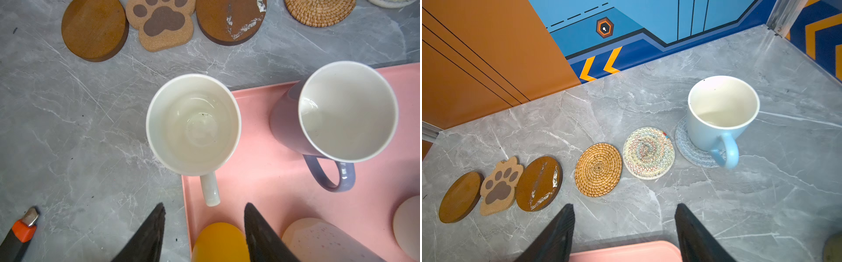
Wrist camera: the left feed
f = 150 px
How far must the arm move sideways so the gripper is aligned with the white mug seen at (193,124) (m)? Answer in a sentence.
The left/right gap between the gripper fingers and the white mug seen at (193,124) measures 0.015 m left.
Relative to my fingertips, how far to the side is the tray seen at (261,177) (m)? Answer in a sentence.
Laterally, the tray seen at (261,177) lies away from the gripper tips by 0.087 m right.
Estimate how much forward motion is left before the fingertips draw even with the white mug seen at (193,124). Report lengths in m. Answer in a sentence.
The fingertips would come level with the white mug seen at (193,124) after a forward move of 0.139 m.
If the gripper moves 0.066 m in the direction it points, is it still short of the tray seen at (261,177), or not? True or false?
True
